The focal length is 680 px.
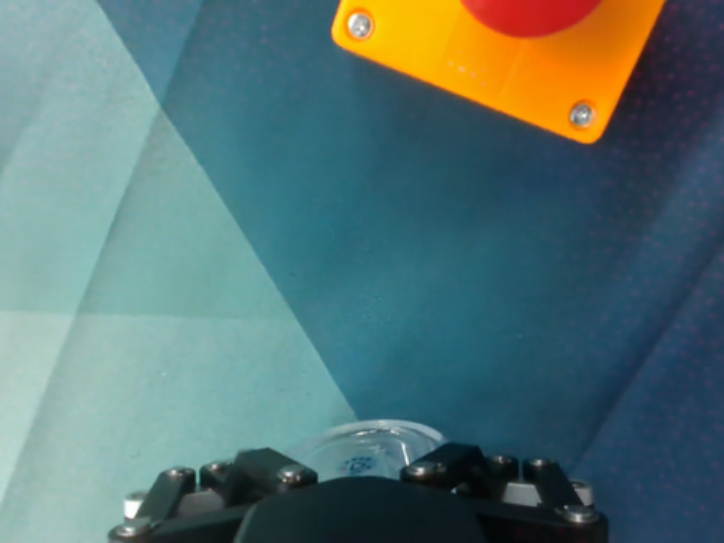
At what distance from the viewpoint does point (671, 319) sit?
0.956ft

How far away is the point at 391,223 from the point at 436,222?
0.019m

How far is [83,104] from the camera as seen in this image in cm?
27.8

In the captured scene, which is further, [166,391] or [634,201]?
[166,391]

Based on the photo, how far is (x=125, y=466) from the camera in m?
0.314

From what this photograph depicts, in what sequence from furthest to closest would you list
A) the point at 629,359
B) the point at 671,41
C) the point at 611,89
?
the point at 629,359, the point at 671,41, the point at 611,89

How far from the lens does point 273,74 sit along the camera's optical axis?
27.3cm

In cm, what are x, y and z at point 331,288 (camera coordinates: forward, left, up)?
(29.3, 1.3, -0.7)

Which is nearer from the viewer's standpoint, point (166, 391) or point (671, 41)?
point (671, 41)

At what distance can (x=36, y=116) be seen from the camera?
0.916 feet

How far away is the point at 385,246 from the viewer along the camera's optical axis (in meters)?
0.288

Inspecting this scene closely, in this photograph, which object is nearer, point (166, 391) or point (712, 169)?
point (712, 169)

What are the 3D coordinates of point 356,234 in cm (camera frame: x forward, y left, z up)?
(28.7, 0.2, 1.6)

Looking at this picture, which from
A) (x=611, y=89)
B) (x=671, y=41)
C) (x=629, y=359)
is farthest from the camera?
(x=629, y=359)

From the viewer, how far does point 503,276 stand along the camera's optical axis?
290 mm

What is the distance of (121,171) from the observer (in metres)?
0.284

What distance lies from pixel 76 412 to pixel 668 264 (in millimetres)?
266

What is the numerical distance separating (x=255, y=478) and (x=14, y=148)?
0.644ft

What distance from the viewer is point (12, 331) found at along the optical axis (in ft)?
0.988

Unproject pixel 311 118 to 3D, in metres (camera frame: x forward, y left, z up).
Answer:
(0.276, 0.021, 0.062)

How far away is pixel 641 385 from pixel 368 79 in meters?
0.177

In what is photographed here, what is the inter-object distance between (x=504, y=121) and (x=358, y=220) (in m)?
0.072
